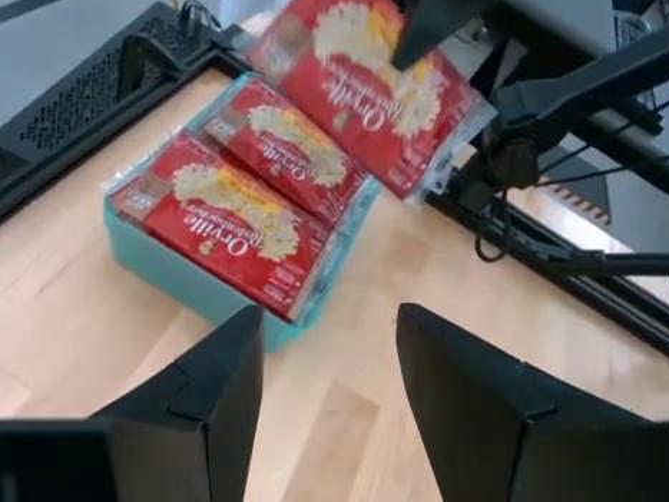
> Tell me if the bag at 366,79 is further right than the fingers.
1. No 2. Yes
2
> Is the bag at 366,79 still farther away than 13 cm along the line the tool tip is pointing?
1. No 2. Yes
2
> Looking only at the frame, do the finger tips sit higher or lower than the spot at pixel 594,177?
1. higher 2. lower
2
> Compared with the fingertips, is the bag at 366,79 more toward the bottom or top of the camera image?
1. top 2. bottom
1
